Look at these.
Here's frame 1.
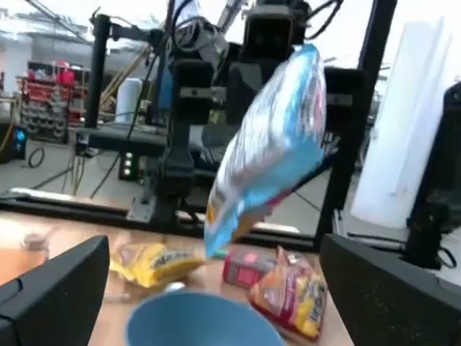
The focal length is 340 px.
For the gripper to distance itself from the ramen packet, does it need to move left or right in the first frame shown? right
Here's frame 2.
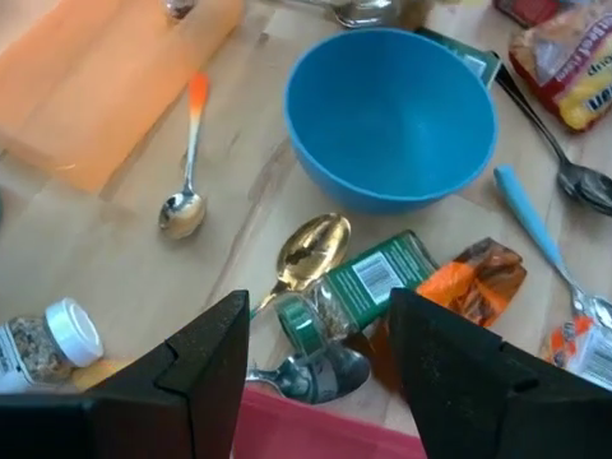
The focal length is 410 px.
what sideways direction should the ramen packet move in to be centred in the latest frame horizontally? left
